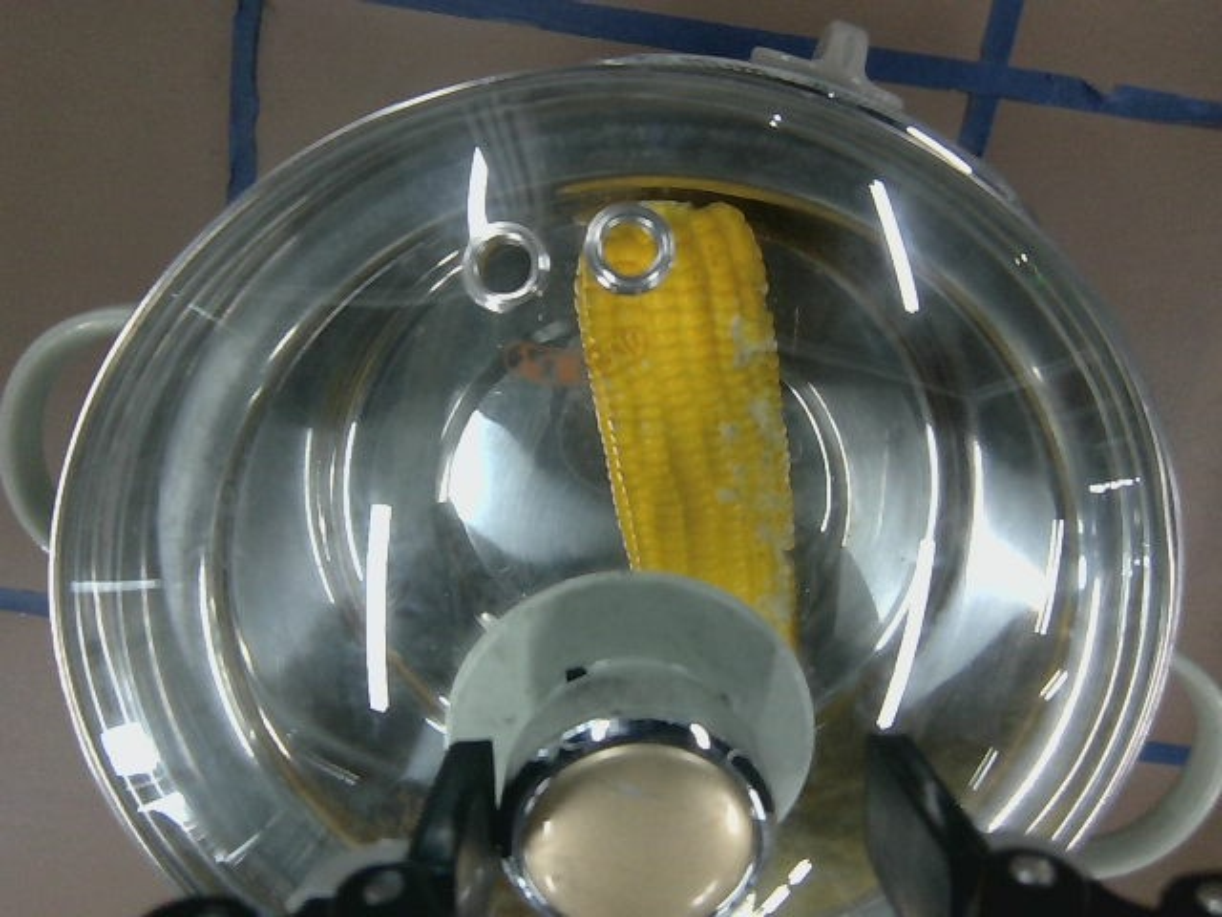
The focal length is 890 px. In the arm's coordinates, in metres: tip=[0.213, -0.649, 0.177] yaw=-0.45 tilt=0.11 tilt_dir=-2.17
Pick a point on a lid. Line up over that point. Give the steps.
Lid: at (346, 434)
Spot straight below the gripper: (680, 778)
Offset right in the picture: about -0.082 m
Offset up in the picture: about 0.049 m
Picture right, in the arm's axes = (cos(yaw), sin(yaw)) = (cos(-0.45), sin(-0.45)) = (0.900, -0.435)
Picture up, in the arm's axes = (-sin(yaw), cos(yaw)) = (0.435, 0.900)
Move = offset right * picture right + offset up * picture up = -0.082 * (0.900, -0.435) + 0.049 * (0.435, 0.900) = (-0.052, 0.080) m
Goal = tip + move = (0.213, -0.649) + (-0.052, 0.080) = (0.161, -0.569) m
Length of the move = sqrt((-0.052)^2 + 0.080^2) = 0.095 m
Already lined up (within 0.02 m)? 0.095 >= 0.02, so no
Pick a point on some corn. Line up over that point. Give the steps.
Corn: at (680, 354)
Spot straight below the gripper: (680, 778)
Offset right in the picture: about 0.005 m
Offset up in the picture: about 0.069 m
Picture right, in the arm's axes = (cos(yaw), sin(yaw)) = (cos(-0.45), sin(-0.45)) = (0.900, -0.435)
Picture up, in the arm's axes = (-sin(yaw), cos(yaw)) = (0.435, 0.900)
Move = offset right * picture right + offset up * picture up = 0.005 * (0.900, -0.435) + 0.069 * (0.435, 0.900) = (0.035, 0.060) m
Goal = tip + move = (0.213, -0.649) + (0.035, 0.060) = (0.248, -0.589) m
Length of the move = sqrt(0.035^2 + 0.060^2) = 0.069 m
Already lined up (within 0.02 m)? 0.069 >= 0.02, so no
